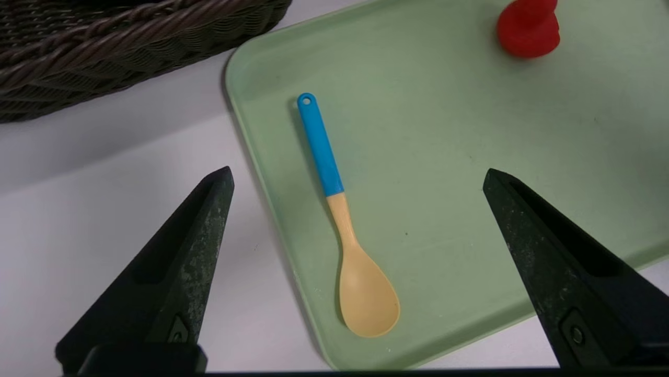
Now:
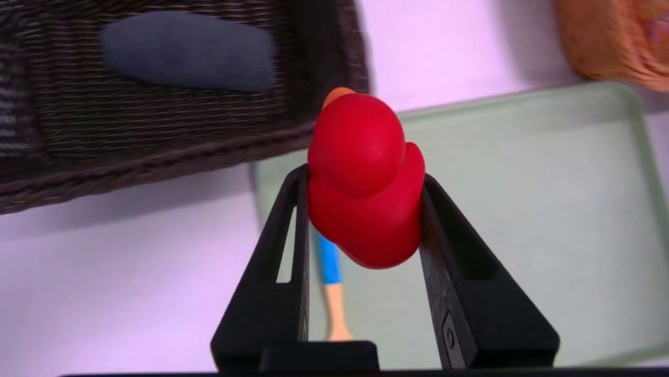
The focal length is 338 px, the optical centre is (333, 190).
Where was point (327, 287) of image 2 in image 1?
[329, 199]
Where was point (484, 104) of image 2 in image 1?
out of view
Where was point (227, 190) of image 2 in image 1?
[199, 116]
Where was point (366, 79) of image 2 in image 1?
out of view
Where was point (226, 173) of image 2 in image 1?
[195, 98]
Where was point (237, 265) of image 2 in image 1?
hidden
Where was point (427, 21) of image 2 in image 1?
out of view
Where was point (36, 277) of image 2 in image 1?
out of view
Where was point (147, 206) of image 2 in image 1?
[112, 148]
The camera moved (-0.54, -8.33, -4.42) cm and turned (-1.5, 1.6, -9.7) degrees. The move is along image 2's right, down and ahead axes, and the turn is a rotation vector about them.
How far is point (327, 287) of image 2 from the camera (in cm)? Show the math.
Same point in image 1: (329, 199)
Lens distortion: small
Corrected for the turn = (329, 199) rotated by (1.5, -1.6, 9.7) degrees = (319, 189)
Shift in y = 189 − 287 = -98 px
Pixels from centre = 189 − 190 = -1 px
Depth = (focal length × move down − pixels from centre × move ahead) ÷ shift = (338 × (-8.33) − (-1) × (-4.42)) ÷ (-98) = (-2815.54 − 4.42) ÷ (-98) = -2819.96 ÷ (-98) = 28.8 cm
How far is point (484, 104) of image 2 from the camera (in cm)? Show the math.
Same point in image 1: out of view, so can't triangulate
Estimated depth ≈ 33.0 cm
